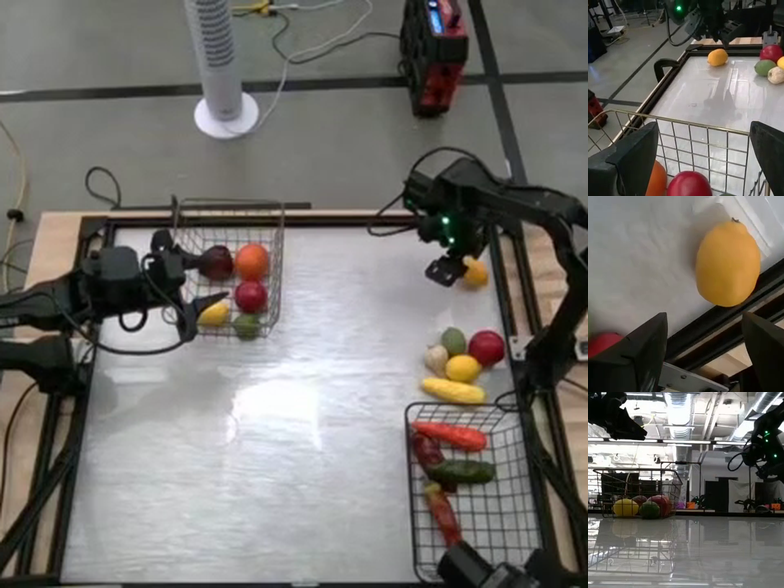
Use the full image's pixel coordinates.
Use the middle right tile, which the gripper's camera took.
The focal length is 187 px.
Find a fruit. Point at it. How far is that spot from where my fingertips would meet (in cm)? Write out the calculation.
Where the fingertips would meet: at (705, 320), depth ≈ 10.9 cm
Fruit: at (727, 263), depth ≈ 14.2 cm
Ahead = object depth − fingertip depth = 14.2 − 10.9 = 3.3 cm
Right of the fingertips ≈ 2.0 cm
Down from the fingertips ≈ -3.8 cm
Straight-line distance = √(ahead² + right² + down²) = √(3.3² + 2.0² + (-3.8)²) = 5.4 cm
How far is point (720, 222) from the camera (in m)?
0.165
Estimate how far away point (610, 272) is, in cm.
17.8
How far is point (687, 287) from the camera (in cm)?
20.5
